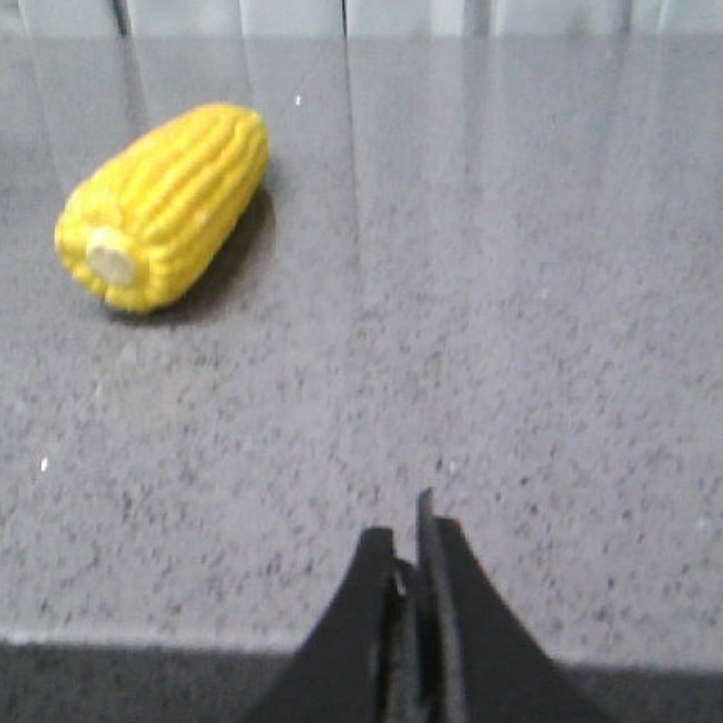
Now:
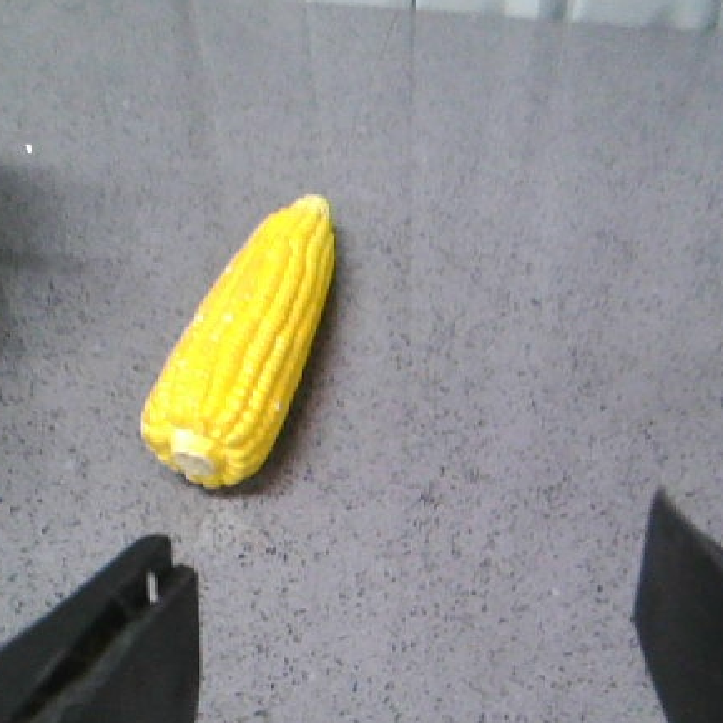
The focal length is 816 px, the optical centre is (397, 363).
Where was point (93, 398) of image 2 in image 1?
[11, 270]
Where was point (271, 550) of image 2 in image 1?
[201, 360]
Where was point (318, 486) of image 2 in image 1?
[253, 314]
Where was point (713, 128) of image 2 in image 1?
[636, 84]
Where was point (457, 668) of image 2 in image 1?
[410, 427]
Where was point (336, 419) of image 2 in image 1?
[273, 270]
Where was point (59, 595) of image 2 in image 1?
out of view
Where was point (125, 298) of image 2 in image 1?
[52, 208]
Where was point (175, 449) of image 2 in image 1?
[90, 246]
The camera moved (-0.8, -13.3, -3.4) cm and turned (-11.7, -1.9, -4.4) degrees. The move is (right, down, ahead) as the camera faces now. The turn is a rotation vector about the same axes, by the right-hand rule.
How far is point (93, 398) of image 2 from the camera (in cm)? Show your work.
Same point in image 1: (11, 270)
Lens distortion: small
With the camera's turn undone = (11, 270) rotated by (11.7, 1.9, 4.4) degrees = (41, 68)
Parallax in y = 68 − 398 = -330 px
Pixels from centre = 68 − 363 = -295 px
Depth = (focal length × move down − pixels from centre × move ahead) / parallax = (816 × (-13.3) − (-295) × (-3.4)) / (-330) = (-10852.8 − 1003) / (-330) = -11855.8 / (-330) = 35.9 cm
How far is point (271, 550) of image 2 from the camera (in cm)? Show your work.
Same point in image 1: (201, 360)
Lens distortion: small
With the camera's turn undone = (201, 360) rotated by (11.7, 1.9, 4.4) degrees = (232, 177)
Parallax in y = 177 − 550 = -373 px
Pixels from centre = 177 − 363 = -186 px
Depth = (focal length × move down − pixels from centre × move ahead) / parallax = (816 × (-13.3) − (-186) × (-3.4)) / (-373) = (-10852.8 − 632.4) / (-373) = -11485.2 / (-373) = 30.8 cm
